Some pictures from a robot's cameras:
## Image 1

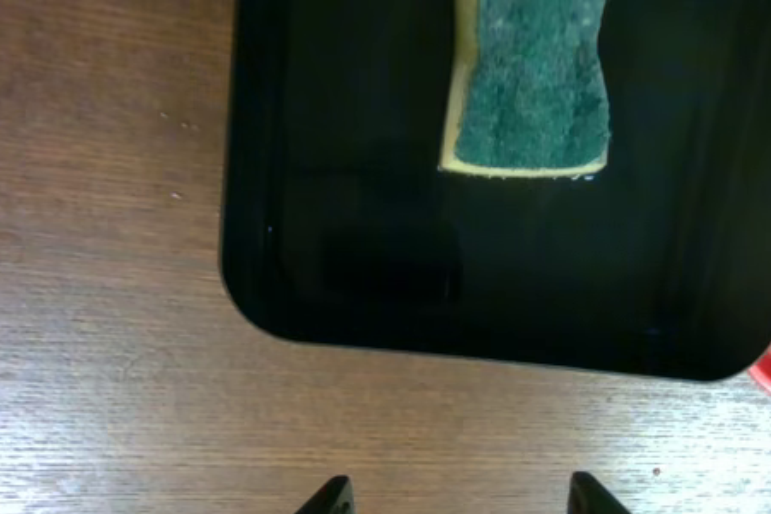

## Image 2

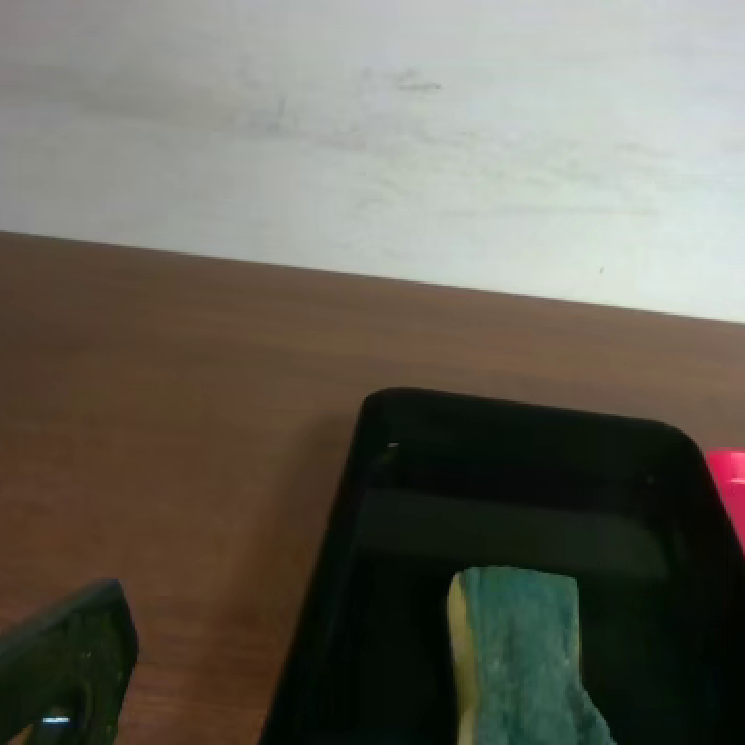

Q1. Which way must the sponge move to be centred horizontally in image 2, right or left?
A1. Left

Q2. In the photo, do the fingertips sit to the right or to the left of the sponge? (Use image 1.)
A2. Left

